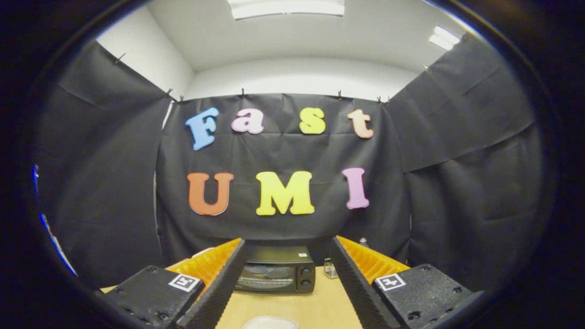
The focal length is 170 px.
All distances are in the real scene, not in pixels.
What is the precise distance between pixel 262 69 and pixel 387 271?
2.56 m

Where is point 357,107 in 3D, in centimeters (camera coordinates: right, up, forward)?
(57.5, 58.8, 139.9)

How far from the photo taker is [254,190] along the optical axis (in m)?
1.05

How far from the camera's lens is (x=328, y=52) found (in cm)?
205.3

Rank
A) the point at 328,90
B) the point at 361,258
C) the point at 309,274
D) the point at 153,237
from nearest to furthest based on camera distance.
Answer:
1. the point at 361,258
2. the point at 309,274
3. the point at 153,237
4. the point at 328,90

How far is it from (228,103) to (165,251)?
4.640 feet

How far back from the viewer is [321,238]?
93.3cm

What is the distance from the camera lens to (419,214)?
2.941ft

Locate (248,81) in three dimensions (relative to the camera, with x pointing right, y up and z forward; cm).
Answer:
(-55.9, 124.0, 194.8)

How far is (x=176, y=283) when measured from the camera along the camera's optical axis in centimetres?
5.1

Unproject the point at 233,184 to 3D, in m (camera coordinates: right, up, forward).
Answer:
(-0.370, -0.142, 1.048)

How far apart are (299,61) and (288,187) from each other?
213.7 centimetres

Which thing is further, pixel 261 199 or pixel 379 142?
pixel 379 142

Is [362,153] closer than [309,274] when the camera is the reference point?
No

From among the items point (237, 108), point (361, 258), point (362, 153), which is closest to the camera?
point (361, 258)

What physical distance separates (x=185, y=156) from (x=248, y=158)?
47.6cm

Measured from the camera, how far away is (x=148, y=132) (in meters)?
0.96

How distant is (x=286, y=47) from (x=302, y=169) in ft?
7.16

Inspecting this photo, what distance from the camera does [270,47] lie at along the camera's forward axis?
1964 millimetres

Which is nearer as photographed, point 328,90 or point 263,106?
point 263,106

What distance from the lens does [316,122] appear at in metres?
1.32

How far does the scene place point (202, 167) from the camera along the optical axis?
107.8cm

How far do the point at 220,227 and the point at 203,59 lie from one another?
2759mm
